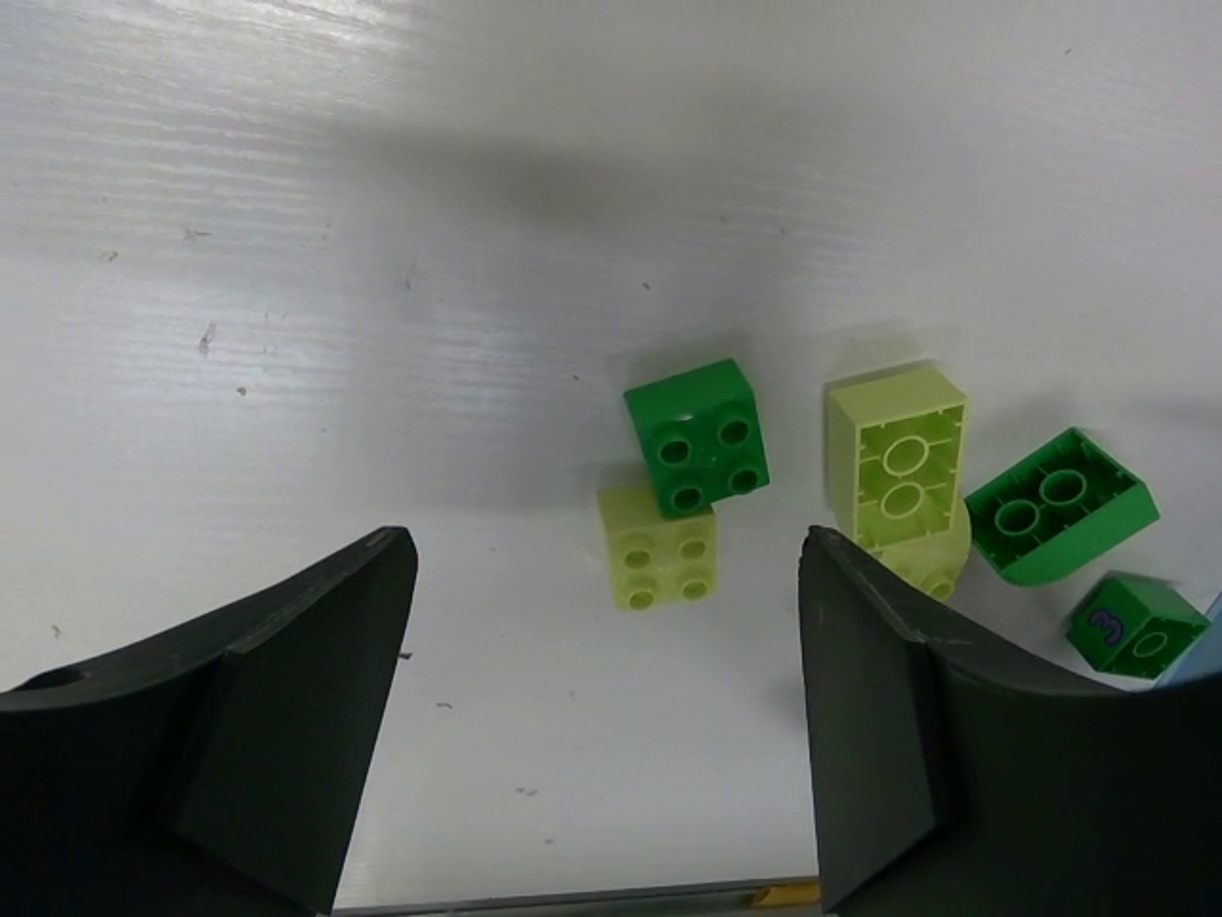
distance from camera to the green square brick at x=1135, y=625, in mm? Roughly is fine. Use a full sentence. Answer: The green square brick at x=1135, y=625 appears at a camera distance of 267 millimeters.
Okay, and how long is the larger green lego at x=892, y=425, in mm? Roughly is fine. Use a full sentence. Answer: A ruler laid along the larger green lego at x=892, y=425 would read about 50 millimeters.
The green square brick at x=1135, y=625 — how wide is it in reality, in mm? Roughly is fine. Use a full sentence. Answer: Side to side, the width of the green square brick at x=1135, y=625 is about 42 millimeters.
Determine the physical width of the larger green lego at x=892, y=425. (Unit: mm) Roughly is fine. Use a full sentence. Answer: For the larger green lego at x=892, y=425, the width is 36 millimeters.
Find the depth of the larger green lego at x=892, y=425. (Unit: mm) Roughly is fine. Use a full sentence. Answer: The camera depth at the larger green lego at x=892, y=425 is 200 millimeters.
